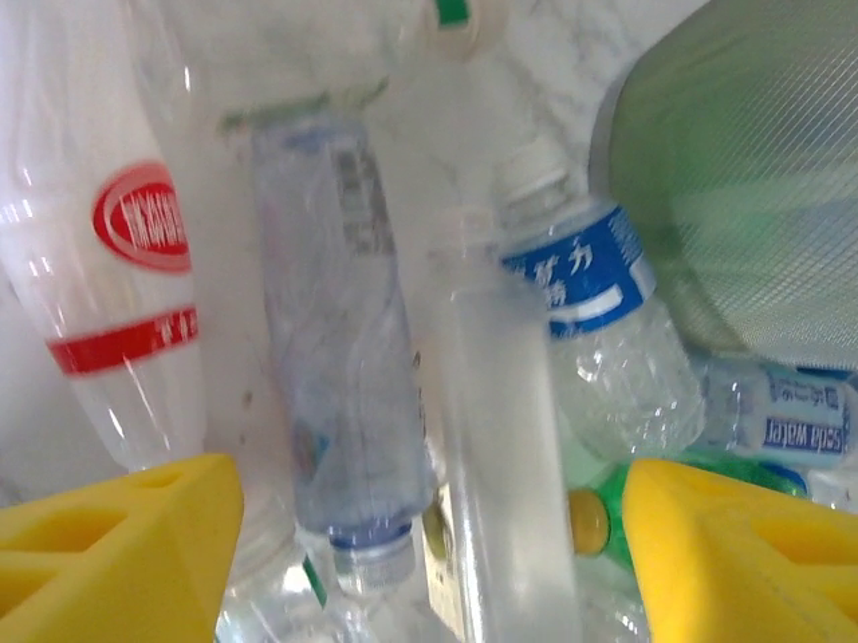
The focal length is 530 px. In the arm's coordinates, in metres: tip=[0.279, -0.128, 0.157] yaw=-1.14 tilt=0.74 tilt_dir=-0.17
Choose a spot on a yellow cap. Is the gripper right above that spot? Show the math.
Yellow cap: pixel (587, 515)
Where the gripper would land: (293, 416)
Gap right in the image ~ 0.135 m
Gap up in the image ~ -0.049 m
Image right, in the arm's axes = (cos(yaw), sin(yaw)) = (cos(-1.14), sin(-1.14)) = (0.418, -0.909)
Image up, in the arm's axes = (-sin(yaw), cos(yaw)) = (0.909, 0.418)
Move = gap right * image right + gap up * image up = 0.135 * (0.418, -0.909) + (-0.049) * (0.909, 0.418) = (0.012, -0.143) m
Target = tip + move = (0.279, -0.128) + (0.012, -0.143) = (0.291, -0.271) m
Length of the move = sqrt(0.012**2 + (-0.143)**2) = 0.144 m
Lined up (within 0.02 m)? 0.144 >= 0.02, so no
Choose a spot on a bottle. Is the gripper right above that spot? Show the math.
Bottle: pixel (626, 385)
Where the gripper would land: (293, 416)
Gap right in the image ~ 0.155 m
Gap up in the image ~ 0.011 m
Image right, in the arm's axes = (cos(yaw), sin(yaw)) = (cos(-1.14), sin(-1.14)) = (0.418, -0.909)
Image up, in the arm's axes = (-sin(yaw), cos(yaw)) = (0.909, 0.418)
Move = gap right * image right + gap up * image up = 0.155 * (0.418, -0.909) + 0.011 * (0.909, 0.418) = (0.075, -0.136) m
Target = tip + move = (0.279, -0.128) + (0.075, -0.136) = (0.354, -0.264) m
Length of the move = sqrt(0.075**2 + (-0.136)**2) = 0.155 m
Lined up (within 0.02 m)? 0.155 >= 0.02, so no
